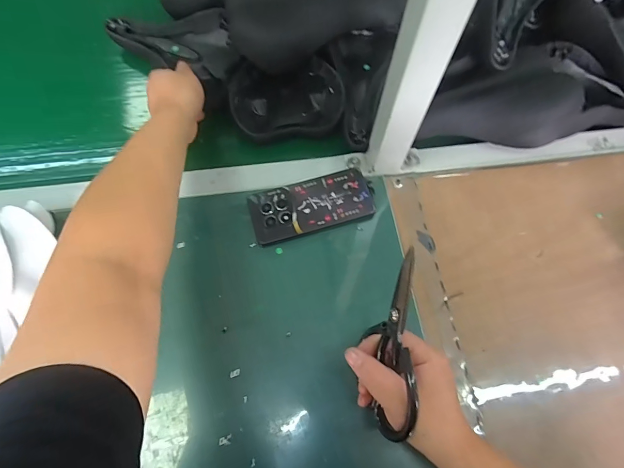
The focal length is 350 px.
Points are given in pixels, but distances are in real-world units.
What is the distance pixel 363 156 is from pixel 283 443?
377 mm

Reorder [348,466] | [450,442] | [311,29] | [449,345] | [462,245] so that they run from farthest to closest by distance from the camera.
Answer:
[311,29] > [462,245] > [449,345] > [348,466] > [450,442]

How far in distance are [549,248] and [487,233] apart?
0.258 feet

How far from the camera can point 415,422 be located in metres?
0.300

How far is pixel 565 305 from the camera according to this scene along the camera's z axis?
0.429 metres

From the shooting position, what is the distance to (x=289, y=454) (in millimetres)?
363

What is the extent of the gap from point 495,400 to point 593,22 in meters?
0.538

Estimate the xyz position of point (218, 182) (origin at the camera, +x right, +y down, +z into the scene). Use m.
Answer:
(-0.134, -0.074, 0.496)

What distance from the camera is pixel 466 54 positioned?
50.6cm

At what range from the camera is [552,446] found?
36.4 cm

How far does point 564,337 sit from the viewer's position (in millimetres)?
414

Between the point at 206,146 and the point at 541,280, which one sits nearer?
the point at 541,280

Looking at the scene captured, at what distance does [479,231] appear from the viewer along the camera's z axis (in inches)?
18.22

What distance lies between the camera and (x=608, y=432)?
0.376 meters

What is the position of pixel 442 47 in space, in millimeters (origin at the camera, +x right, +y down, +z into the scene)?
(115, -165, 307)

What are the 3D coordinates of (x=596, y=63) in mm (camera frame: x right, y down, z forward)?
(422, -252, 513)

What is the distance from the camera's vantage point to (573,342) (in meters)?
0.412

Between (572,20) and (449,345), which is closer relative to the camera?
(449,345)

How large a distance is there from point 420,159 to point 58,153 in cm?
53.3

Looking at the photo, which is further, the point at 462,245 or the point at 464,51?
the point at 464,51

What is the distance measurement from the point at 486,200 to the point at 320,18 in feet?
1.142

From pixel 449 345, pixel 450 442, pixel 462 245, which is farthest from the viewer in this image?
pixel 462 245

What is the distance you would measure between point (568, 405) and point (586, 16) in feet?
1.765
